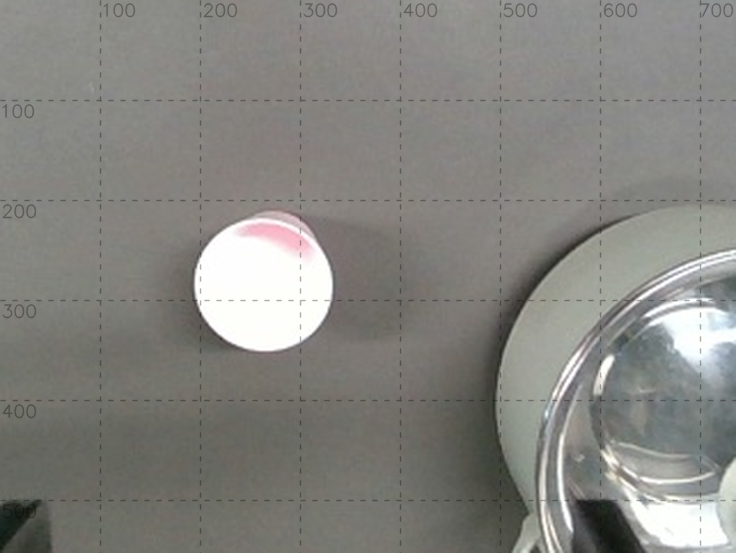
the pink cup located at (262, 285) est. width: 7.5 cm
